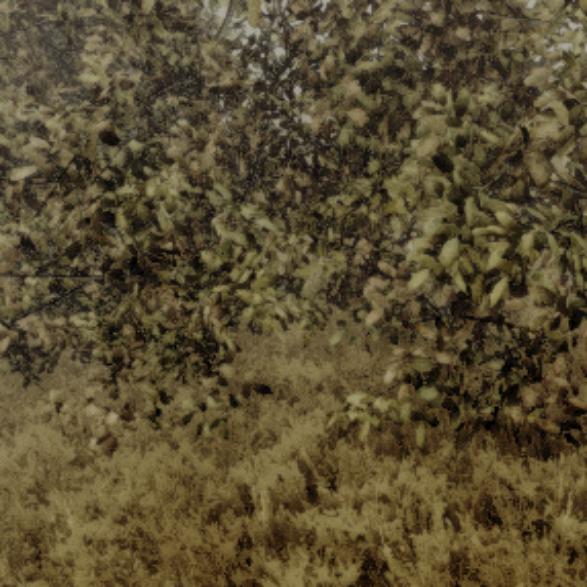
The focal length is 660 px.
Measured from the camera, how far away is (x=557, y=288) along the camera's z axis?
3777mm

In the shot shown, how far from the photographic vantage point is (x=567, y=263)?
3.31 meters

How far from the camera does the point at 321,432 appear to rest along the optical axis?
5174mm

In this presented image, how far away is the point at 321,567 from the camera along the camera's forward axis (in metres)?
3.67

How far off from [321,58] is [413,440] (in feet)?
8.76

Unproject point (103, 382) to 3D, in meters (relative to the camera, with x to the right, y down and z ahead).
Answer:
(-1.18, 0.61, 4.52)

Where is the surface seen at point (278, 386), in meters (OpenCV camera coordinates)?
(-0.11, 0.97, 6.67)

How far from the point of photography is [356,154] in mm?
4873

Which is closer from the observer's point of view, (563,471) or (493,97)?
(563,471)

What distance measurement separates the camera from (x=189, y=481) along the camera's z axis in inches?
209

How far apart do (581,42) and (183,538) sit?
3.41 metres

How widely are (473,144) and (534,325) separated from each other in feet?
3.86

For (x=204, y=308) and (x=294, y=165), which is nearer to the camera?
(x=204, y=308)

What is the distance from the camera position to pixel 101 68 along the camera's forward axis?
4.58 metres

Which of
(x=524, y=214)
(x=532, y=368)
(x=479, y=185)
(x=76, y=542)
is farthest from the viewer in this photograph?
(x=524, y=214)

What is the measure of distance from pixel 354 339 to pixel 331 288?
0.56 meters

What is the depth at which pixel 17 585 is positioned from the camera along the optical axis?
14.4ft

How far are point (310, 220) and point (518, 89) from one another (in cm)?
165

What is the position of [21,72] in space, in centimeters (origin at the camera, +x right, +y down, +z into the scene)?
(-220, -179, 642)

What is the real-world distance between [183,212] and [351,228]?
127 cm

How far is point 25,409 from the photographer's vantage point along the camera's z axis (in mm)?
6569

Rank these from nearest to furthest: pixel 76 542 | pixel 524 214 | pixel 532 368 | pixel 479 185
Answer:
pixel 479 185 < pixel 532 368 < pixel 76 542 < pixel 524 214

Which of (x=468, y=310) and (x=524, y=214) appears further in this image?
(x=524, y=214)
